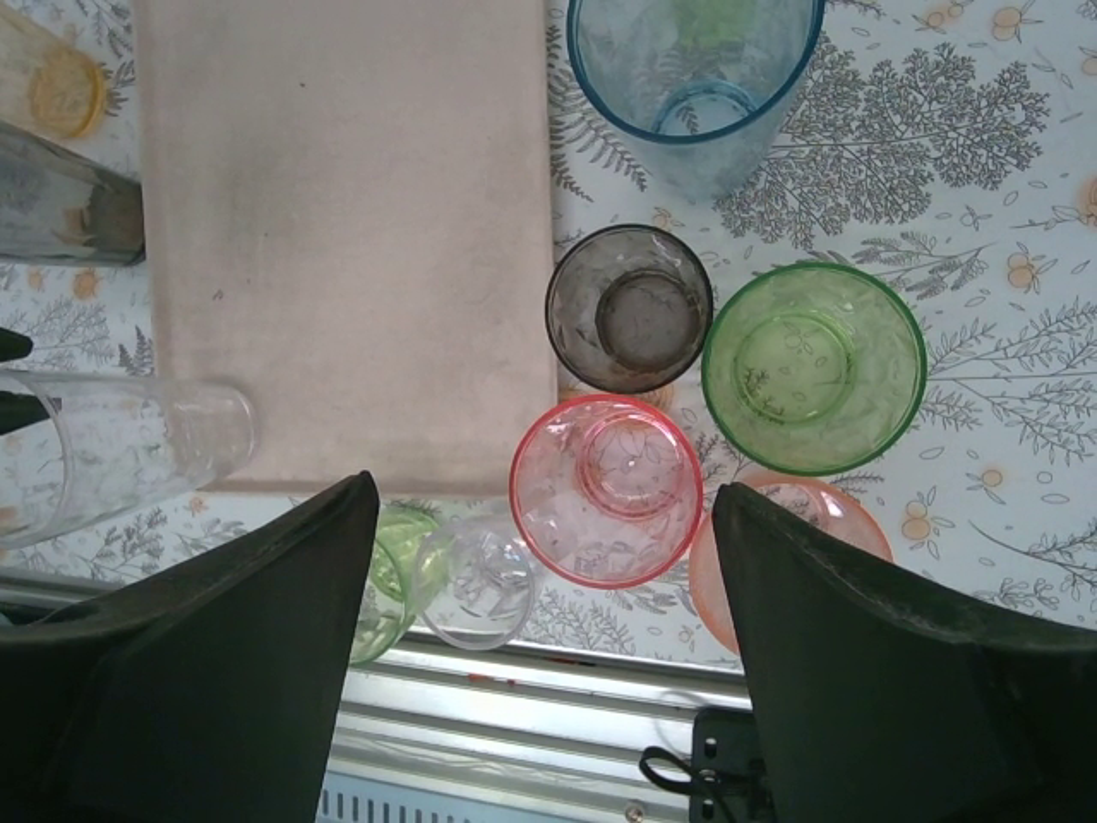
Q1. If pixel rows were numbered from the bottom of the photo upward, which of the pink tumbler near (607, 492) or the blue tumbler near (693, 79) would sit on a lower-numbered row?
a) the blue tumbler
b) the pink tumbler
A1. b)

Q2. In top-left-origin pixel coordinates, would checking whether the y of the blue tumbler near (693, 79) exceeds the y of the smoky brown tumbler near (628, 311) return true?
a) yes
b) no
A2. b)

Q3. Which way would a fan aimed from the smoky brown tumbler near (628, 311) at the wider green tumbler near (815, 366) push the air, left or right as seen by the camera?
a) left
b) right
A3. b)

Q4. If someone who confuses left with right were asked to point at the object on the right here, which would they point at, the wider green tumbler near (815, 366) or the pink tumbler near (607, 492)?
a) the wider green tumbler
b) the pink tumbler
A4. b)

